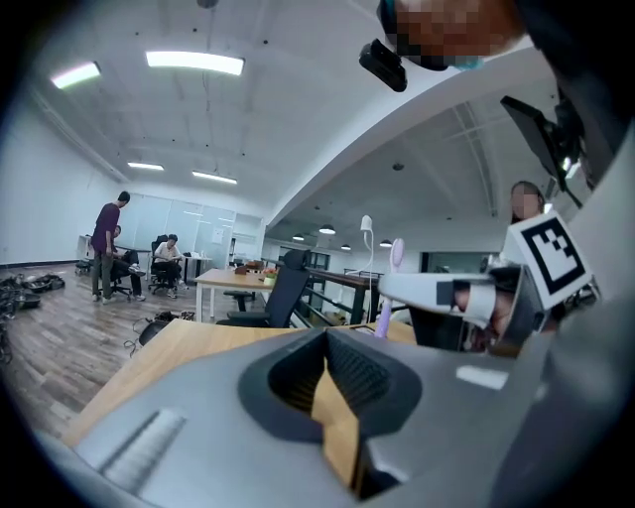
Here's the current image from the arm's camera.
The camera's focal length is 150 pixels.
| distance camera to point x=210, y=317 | 196 centimetres |
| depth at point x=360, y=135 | 101 centimetres |
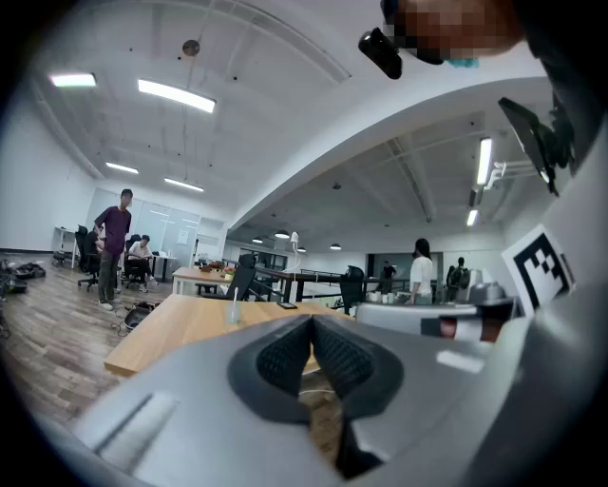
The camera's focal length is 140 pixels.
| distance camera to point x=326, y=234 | 629 centimetres |
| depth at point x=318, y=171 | 147 centimetres |
